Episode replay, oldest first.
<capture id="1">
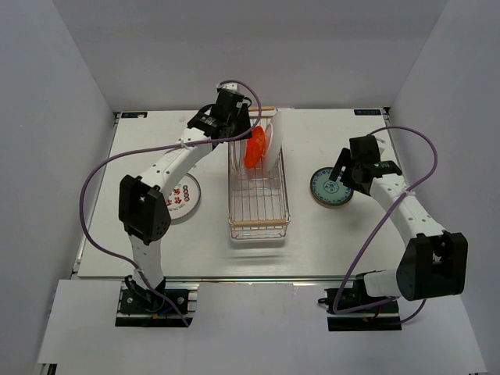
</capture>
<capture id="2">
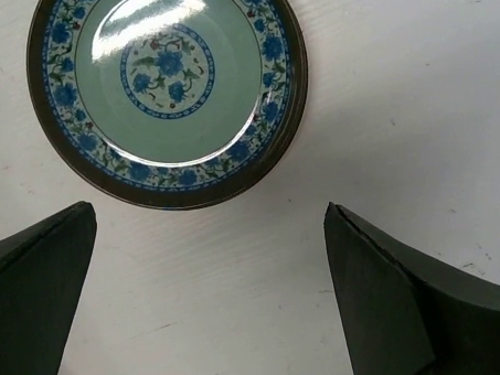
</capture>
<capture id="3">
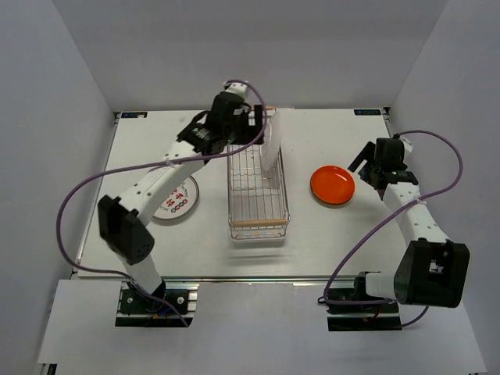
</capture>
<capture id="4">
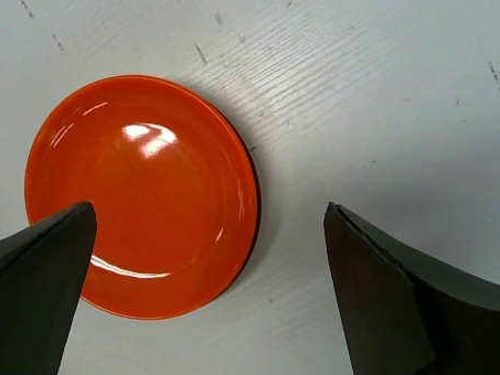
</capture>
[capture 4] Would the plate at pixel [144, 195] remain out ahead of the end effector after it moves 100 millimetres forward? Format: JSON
{"answer": false}

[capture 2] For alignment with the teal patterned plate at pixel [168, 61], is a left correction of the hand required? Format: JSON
{"answer": true}

